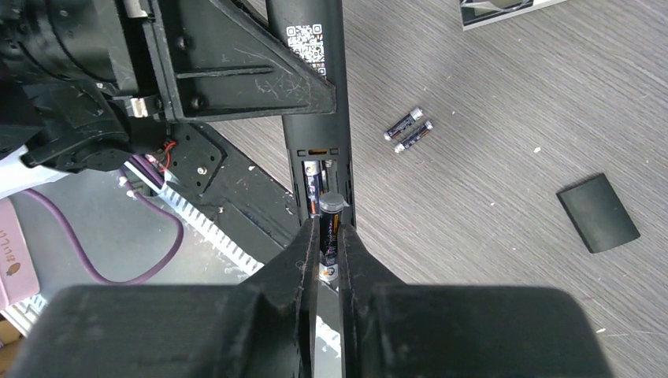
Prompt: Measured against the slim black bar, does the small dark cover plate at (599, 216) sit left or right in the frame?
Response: Right

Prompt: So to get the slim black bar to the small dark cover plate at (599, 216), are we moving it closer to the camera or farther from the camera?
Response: Farther

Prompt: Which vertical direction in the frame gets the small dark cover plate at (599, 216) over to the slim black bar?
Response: Up

